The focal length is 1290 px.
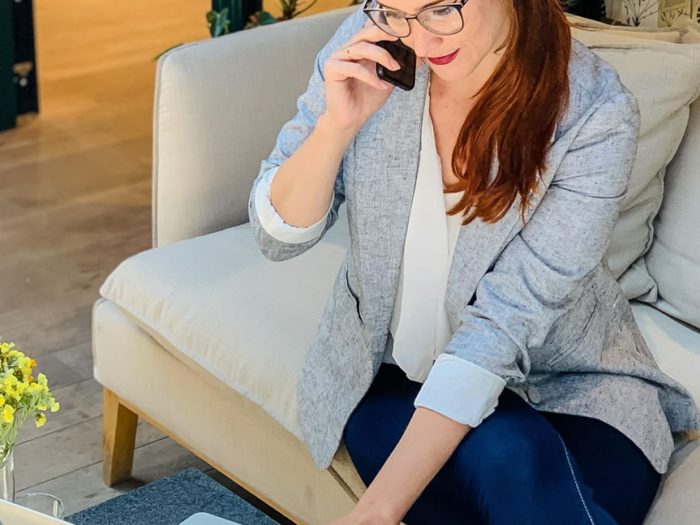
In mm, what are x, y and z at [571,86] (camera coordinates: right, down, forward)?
(249, -198, 1454)

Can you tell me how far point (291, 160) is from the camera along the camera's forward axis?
4.84 feet

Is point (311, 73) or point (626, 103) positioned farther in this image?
point (311, 73)

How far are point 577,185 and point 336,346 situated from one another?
359mm

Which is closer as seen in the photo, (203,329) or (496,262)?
(496,262)

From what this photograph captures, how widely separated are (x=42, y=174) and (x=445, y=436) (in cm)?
228

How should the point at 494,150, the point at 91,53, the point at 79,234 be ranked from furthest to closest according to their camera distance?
the point at 91,53, the point at 79,234, the point at 494,150

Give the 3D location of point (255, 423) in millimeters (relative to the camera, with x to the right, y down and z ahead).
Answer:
(-129, 221, 1771)

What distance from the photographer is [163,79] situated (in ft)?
6.58

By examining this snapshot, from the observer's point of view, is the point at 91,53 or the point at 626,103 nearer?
the point at 626,103

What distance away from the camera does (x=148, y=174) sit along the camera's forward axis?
3.45 metres

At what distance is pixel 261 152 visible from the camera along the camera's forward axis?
208 centimetres

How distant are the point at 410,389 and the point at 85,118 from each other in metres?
2.49

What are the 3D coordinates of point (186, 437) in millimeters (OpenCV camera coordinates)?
(-245, 262, 1935)

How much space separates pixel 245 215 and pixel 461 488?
0.85 meters

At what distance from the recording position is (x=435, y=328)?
60.1 inches

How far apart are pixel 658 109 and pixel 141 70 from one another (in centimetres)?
270

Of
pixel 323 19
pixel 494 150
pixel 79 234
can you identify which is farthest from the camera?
pixel 79 234

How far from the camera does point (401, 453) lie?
136 centimetres

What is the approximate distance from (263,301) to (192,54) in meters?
0.44

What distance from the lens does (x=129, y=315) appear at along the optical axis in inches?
77.0

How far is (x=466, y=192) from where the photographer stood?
4.80 ft

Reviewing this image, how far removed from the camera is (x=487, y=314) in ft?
4.73
